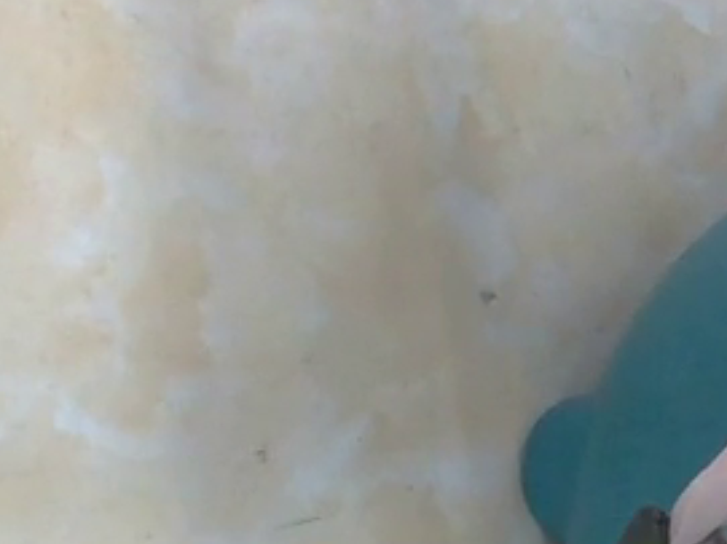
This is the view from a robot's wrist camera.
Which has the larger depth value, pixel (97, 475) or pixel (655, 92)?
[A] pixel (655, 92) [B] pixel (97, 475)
A
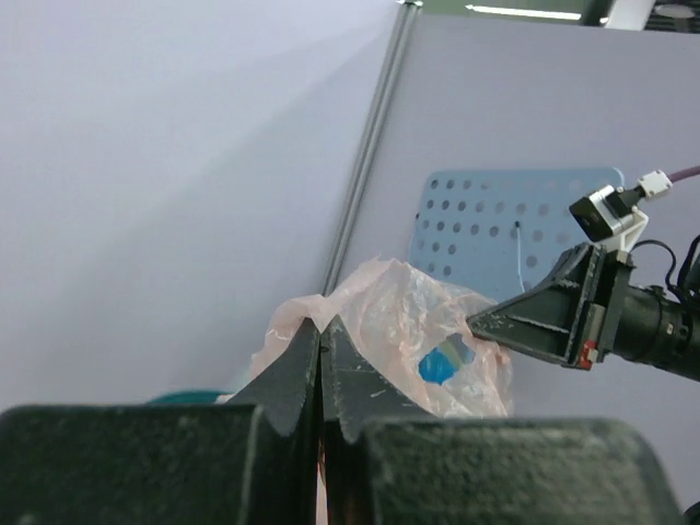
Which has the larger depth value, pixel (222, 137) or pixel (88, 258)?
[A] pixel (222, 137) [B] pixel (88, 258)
A
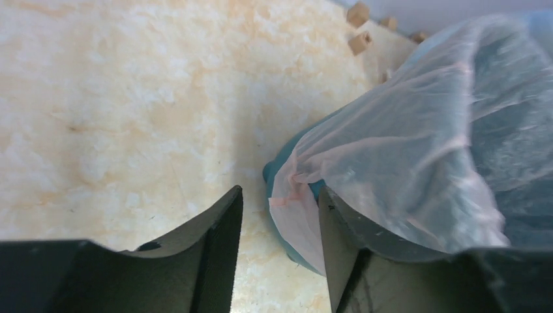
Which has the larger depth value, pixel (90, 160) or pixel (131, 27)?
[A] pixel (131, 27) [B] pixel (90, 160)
A
